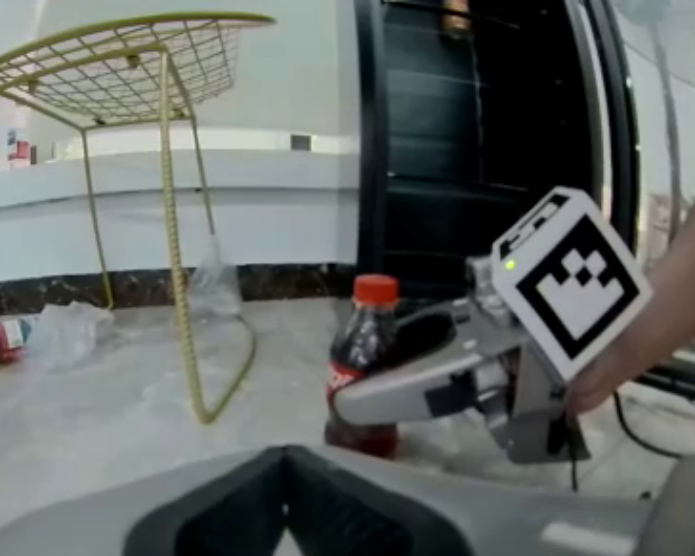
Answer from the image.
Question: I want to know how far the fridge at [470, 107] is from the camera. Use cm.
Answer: Somewhere near 58.1 centimeters.

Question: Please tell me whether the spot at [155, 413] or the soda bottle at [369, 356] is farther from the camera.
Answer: Farther: the spot at [155, 413]

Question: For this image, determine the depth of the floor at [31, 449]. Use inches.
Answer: It's about 5.2 inches away.

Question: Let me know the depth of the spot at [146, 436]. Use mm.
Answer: Somewhere near 201 millimeters.

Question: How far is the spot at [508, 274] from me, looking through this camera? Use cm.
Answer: 14.3 centimeters, roughly.

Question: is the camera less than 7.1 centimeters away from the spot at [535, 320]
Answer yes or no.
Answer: No.

